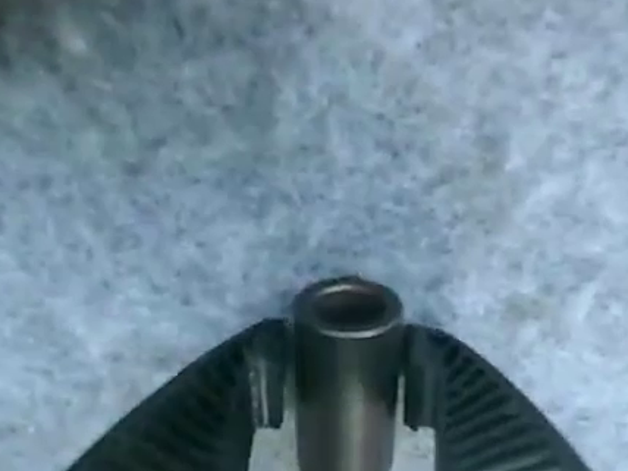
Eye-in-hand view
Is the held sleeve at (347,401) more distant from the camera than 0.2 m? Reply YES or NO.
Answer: NO
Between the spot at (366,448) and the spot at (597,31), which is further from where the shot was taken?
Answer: the spot at (366,448)
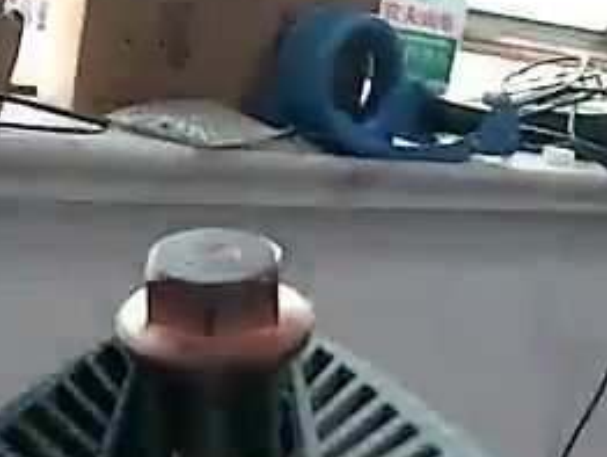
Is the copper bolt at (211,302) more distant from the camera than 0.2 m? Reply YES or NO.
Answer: NO
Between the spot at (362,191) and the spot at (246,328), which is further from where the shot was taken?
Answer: the spot at (362,191)
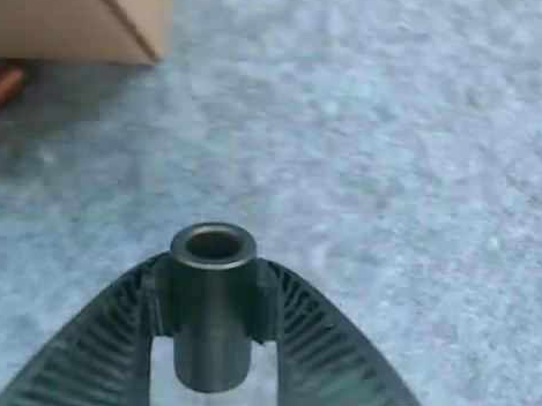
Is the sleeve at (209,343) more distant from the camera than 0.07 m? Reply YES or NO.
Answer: YES
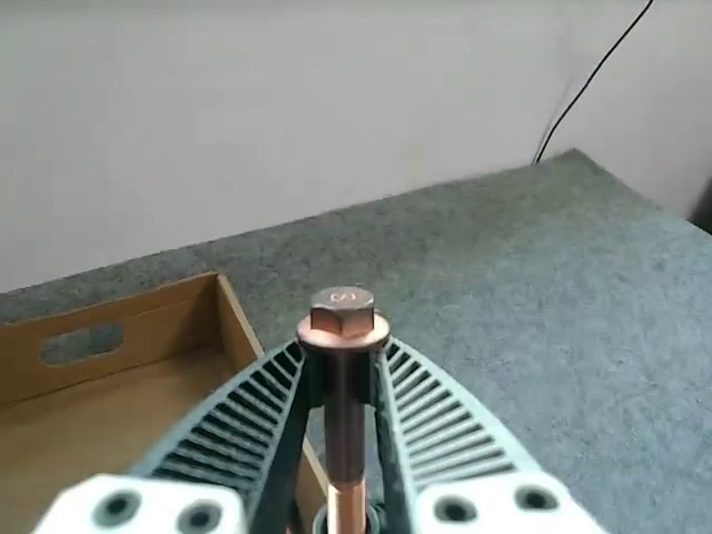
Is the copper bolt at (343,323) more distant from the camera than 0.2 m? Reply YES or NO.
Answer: NO
